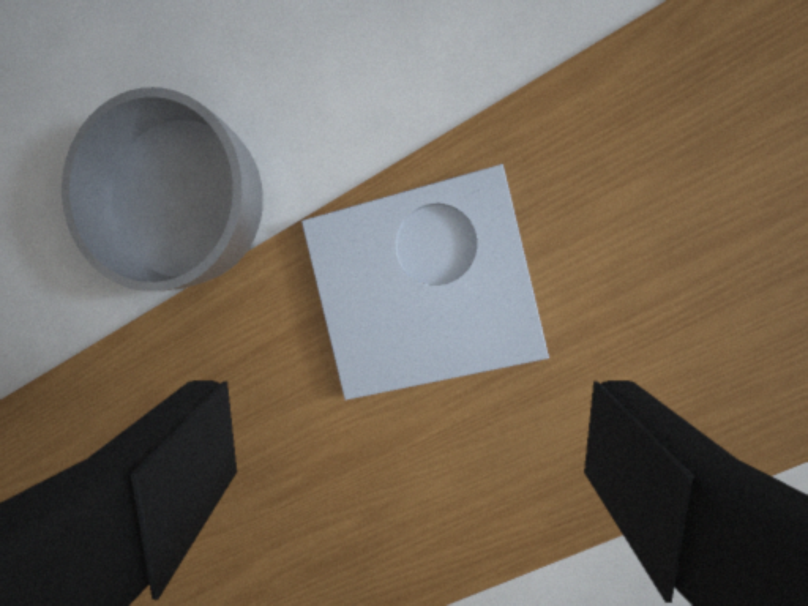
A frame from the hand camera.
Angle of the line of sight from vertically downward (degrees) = 10
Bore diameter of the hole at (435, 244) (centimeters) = 4.0
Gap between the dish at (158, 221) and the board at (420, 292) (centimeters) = 2.4
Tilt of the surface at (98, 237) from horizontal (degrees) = 84
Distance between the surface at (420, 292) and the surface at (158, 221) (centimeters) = 15.1
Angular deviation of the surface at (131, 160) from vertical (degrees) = 88
